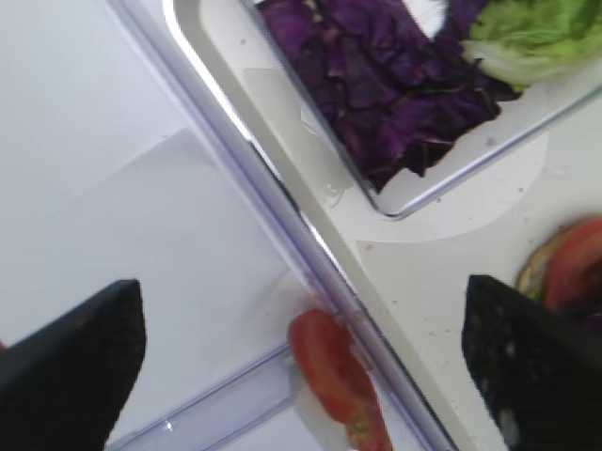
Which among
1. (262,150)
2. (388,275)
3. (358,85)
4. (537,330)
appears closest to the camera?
(537,330)

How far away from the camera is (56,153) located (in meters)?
0.229

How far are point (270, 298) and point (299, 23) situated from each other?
0.466 feet

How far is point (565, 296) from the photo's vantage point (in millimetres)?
230

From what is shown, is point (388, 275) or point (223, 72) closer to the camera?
point (223, 72)

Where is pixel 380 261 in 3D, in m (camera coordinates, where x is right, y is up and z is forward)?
(0.043, -0.032, 0.250)

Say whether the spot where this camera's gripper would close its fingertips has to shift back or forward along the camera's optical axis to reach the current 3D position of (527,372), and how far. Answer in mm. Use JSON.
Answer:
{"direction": "back", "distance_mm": 29}

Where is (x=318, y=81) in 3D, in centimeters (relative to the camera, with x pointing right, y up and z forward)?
(0.7, 5.4, 20.3)

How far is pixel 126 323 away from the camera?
0.109 m

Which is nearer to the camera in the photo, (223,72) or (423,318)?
(223,72)

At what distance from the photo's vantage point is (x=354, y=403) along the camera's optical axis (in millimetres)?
207

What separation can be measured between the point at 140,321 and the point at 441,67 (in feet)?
0.544

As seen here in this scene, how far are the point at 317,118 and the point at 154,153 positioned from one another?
0.274 ft

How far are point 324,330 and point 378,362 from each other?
2.54 inches

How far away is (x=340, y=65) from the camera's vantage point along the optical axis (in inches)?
7.91

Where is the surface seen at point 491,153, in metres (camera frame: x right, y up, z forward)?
(0.098, 0.026, 0.239)

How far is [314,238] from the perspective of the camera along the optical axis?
242 millimetres

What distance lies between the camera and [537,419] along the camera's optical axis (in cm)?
8.9

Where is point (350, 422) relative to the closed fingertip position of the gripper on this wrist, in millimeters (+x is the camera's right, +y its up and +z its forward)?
(21, -71, 88)

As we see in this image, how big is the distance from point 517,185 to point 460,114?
58mm

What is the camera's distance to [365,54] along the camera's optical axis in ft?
0.661

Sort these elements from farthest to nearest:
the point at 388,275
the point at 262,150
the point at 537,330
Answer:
1. the point at 388,275
2. the point at 262,150
3. the point at 537,330

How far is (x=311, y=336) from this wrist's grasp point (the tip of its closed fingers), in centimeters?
9.5

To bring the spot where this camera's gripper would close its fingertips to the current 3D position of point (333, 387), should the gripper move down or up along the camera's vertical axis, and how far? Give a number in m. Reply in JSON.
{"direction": "down", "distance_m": 0.051}

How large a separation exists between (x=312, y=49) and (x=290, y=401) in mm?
195

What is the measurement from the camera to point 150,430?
0.881 feet
